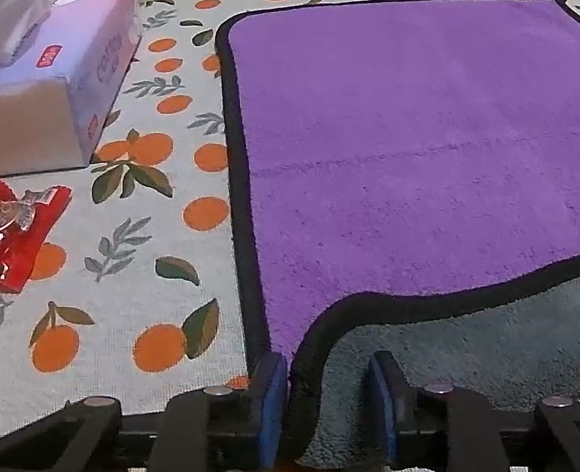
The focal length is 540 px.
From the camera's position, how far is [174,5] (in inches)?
16.51

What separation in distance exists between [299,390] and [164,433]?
69mm

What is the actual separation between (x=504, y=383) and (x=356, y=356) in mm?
49

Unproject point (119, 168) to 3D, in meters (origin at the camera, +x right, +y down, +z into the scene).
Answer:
(-0.087, -0.034, 0.266)

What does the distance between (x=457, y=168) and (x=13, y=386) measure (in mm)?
217

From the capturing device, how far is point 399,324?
0.169 metres

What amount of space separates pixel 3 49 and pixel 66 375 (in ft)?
0.538

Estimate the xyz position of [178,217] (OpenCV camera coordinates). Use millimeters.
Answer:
(-50, -8, 240)

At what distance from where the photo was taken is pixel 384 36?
0.348m

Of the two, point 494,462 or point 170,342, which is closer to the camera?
point 494,462

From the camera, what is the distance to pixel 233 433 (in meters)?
0.091

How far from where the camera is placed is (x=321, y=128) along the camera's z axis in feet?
0.903

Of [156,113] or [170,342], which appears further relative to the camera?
[156,113]

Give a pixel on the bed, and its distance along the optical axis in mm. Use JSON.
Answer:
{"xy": [152, 318], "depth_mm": 202}

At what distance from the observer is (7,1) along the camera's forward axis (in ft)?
0.718

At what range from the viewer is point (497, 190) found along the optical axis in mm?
238

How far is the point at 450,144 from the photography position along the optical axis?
263 mm

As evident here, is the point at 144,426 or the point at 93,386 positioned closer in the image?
the point at 144,426
